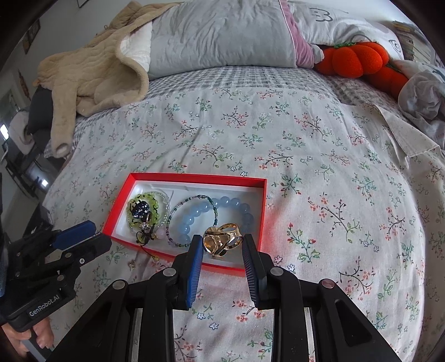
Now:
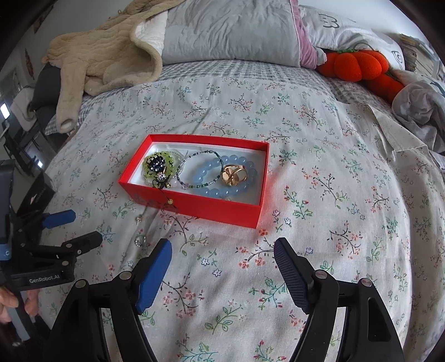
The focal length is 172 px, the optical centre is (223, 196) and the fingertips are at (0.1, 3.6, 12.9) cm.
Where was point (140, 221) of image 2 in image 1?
[133, 268]
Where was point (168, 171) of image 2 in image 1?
[152, 219]
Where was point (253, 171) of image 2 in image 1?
[248, 217]
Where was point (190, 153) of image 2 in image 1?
[176, 195]
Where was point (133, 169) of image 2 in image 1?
[117, 214]
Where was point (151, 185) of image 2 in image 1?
[136, 237]
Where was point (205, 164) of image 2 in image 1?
[193, 210]
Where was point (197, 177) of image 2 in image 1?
[183, 227]
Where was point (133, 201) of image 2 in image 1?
[124, 245]
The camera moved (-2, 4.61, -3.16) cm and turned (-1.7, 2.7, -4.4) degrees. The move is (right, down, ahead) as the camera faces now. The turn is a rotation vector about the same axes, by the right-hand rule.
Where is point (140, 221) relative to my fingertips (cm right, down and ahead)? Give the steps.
Same point in image 1: (133, 268)
Lens distortion: too large to triangulate
Estimated depth ≈ 22.6 cm
Right of the camera ≈ -12.0 cm
Down from the camera ≈ 3.7 cm
Offset = (right, down, depth) - fingertips = (-12.0, 3.7, 22.6) - (0.1, 3.6, 12.9) = (-12.1, 0.1, 9.7) cm
Is that point where the fingertips would close? no
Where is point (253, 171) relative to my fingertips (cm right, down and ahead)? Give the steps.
Same point in image 1: (248, 217)
Lens distortion: small
With the camera's turn undone = (248, 217) rotated by (1.7, -2.7, 4.4) degrees = (238, 213)
Parallax in y = 213 - 171 = 42 px
Pixels from centre = 213 - 196 = 17 px
Depth = (focal length × move down - pixels from centre × move ahead) / parallax = (172 × 4.61 - 17 × (-3.16)) / 42 = (792.92 - (-53.72)) / 42 = 846.64 / 42 = 20.2 cm
Right of the camera = (x - centre x) × depth / focal length = (253 - 223) × 20.2 / 172 = 3.5 cm
Down from the camera = (y - centre y) × depth / focal length = (171 - 196) × 20.2 / 172 = -2.9 cm
Offset = (right, down, depth) - fingertips = (3.5, -2.9, 20.2) - (0.1, 3.6, 12.9) = (3.4, -6.5, 7.3) cm
Is that point where the fingertips would close? no
